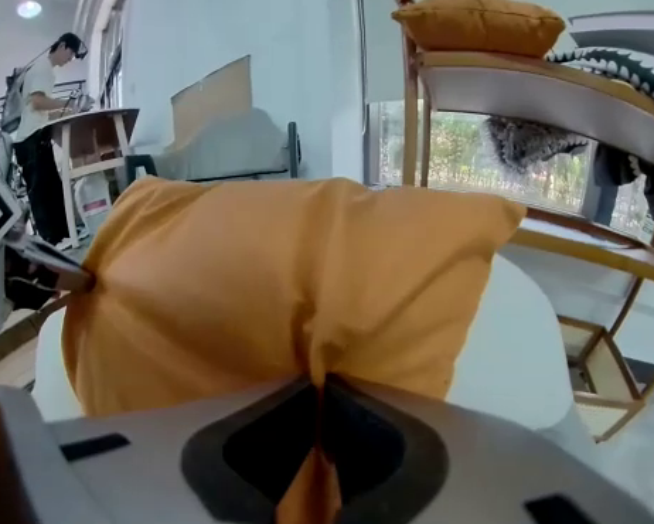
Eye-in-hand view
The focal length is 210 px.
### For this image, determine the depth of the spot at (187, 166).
64.1 centimeters

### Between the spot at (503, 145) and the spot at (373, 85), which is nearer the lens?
the spot at (503, 145)

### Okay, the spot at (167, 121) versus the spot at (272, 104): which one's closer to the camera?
the spot at (272, 104)

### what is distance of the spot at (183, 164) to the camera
62.7 centimeters

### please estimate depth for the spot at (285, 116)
65.3 centimeters

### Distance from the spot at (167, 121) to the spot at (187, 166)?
85.5 centimeters

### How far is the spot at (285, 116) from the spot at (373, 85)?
33.8 centimeters

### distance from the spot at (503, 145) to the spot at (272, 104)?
72.0 centimeters

